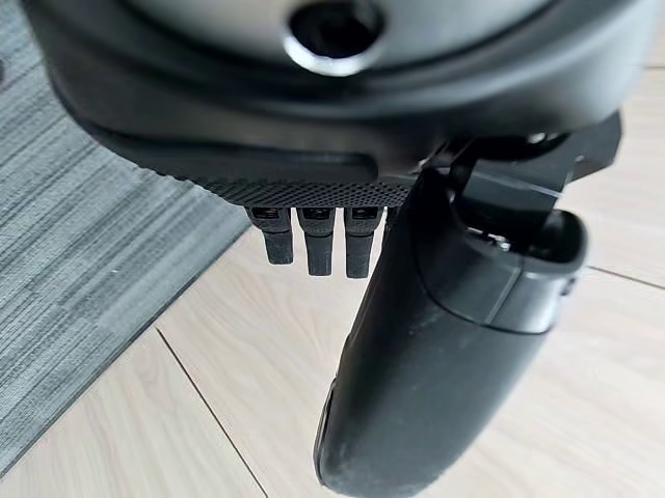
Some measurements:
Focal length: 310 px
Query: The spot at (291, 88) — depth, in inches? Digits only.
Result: 1.9
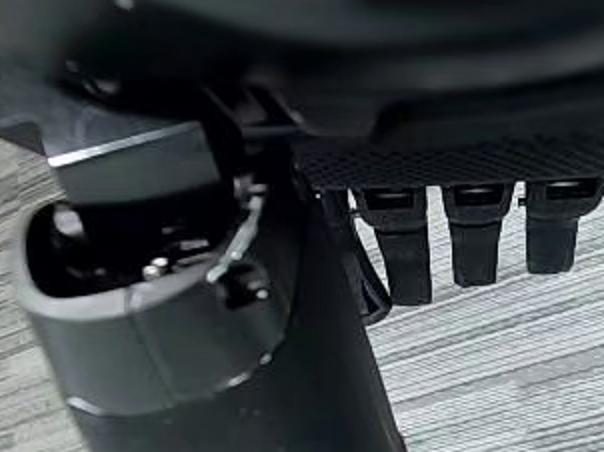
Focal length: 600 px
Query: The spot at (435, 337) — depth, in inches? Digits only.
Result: 26.6
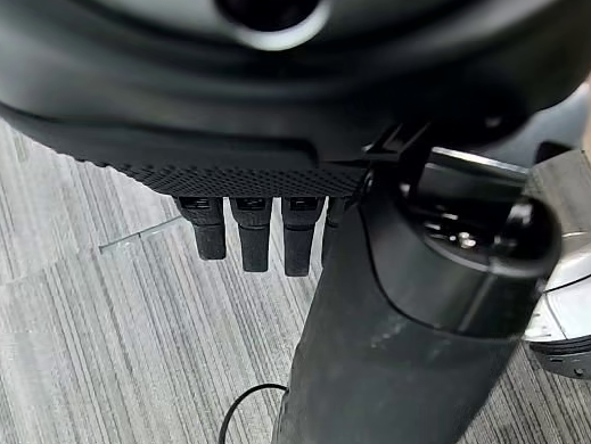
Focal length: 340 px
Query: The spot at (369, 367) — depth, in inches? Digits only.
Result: 2.7
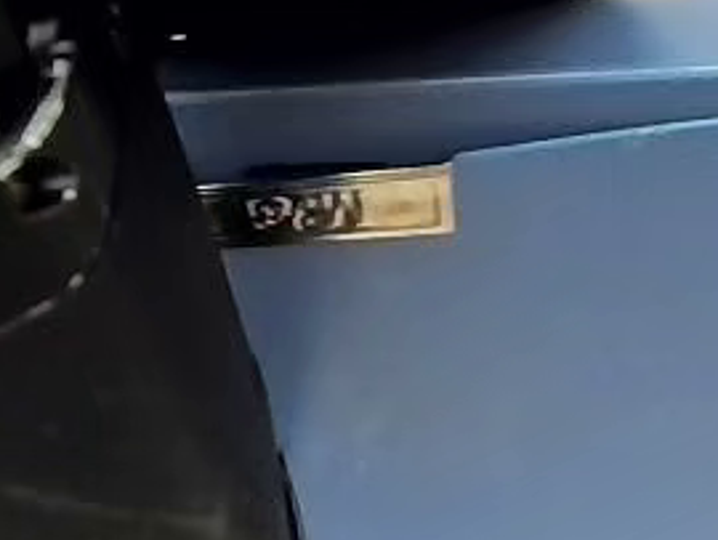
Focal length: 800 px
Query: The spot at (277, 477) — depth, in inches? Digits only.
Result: 3.4
